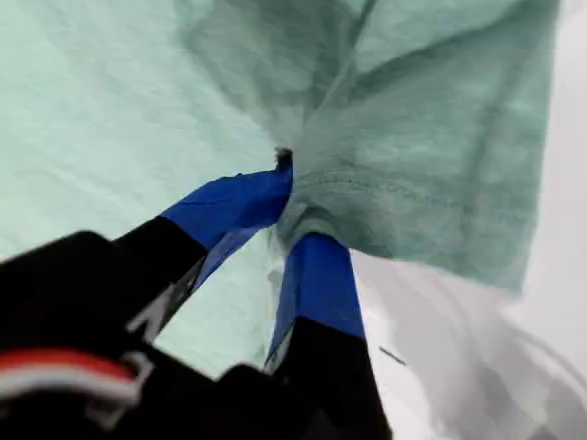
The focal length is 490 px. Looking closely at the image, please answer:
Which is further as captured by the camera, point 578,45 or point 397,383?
point 397,383

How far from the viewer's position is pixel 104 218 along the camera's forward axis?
0.320 metres

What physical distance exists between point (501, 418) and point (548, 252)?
0.374 feet

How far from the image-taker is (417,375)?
0.955ft

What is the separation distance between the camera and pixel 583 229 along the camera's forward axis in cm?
22.2

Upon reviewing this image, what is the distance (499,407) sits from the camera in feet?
0.930

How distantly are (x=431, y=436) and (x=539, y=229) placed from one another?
0.516 ft

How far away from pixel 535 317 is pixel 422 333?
0.058 metres

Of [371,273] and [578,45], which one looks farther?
[371,273]

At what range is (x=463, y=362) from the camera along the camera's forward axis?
0.277m

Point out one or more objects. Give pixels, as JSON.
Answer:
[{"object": "cloth", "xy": [99, 105]}]

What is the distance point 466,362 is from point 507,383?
0.025 meters

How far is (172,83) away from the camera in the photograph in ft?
0.834

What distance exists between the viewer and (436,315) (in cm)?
26.8

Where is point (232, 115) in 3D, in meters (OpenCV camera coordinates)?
(-0.031, -0.054, 0.251)

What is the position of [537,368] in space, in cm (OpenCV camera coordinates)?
(13.1, 8.0, 26.4)

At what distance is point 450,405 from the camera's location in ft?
0.963
